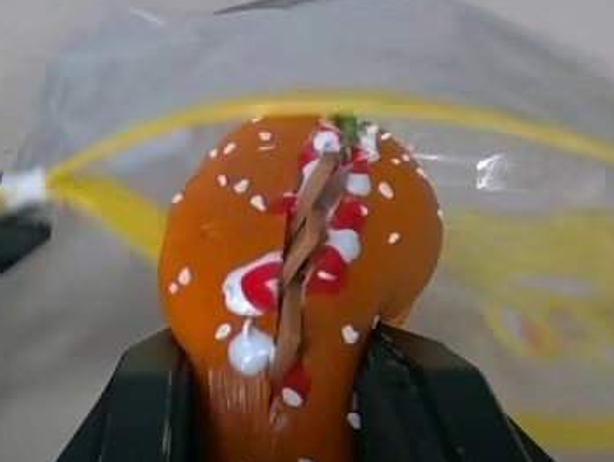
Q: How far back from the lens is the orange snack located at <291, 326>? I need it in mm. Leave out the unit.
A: 74
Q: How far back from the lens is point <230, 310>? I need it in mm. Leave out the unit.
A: 75
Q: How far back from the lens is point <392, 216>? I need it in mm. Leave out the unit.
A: 90
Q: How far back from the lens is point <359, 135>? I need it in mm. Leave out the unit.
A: 95
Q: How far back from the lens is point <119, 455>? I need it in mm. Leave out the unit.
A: 61
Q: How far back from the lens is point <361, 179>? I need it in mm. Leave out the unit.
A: 90
